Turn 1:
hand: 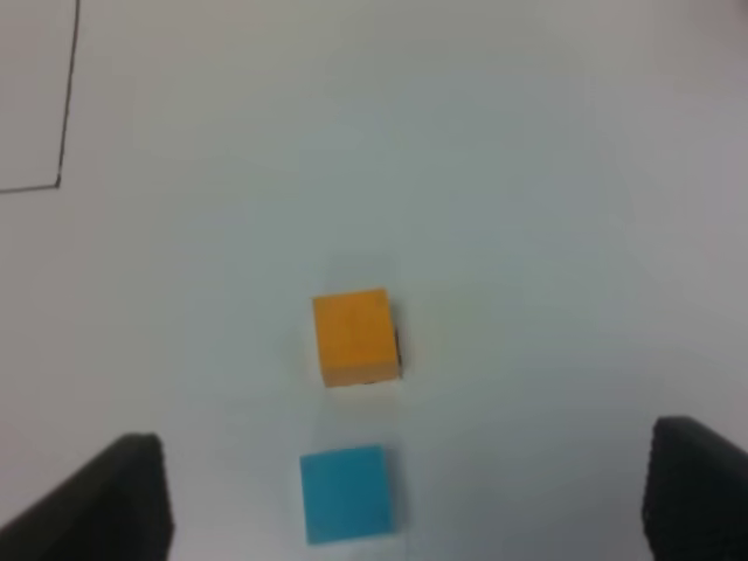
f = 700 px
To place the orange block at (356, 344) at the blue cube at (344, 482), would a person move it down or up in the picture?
down

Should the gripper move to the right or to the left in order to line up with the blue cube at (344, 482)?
left

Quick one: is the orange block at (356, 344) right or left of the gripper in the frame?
left

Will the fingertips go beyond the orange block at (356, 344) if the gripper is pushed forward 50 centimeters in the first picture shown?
yes

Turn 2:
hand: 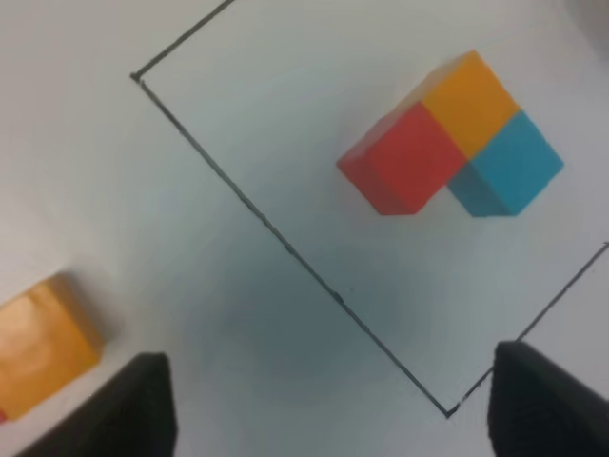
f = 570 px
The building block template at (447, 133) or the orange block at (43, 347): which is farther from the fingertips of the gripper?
building block template

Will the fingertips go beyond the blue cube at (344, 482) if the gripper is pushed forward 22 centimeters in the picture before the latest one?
yes

